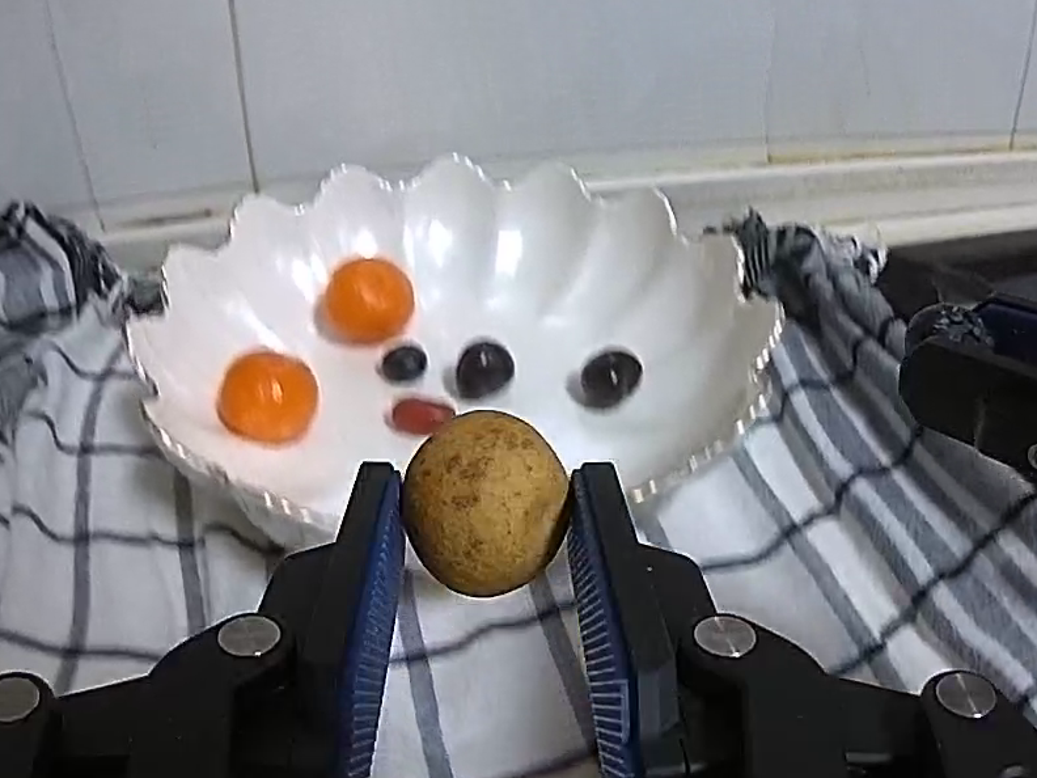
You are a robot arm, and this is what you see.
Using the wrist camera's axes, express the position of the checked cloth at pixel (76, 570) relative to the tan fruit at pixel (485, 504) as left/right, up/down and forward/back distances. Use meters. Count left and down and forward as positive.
[0.171, 0.092, 0.184]
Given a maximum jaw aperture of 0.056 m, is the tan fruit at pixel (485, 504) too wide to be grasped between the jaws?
No.
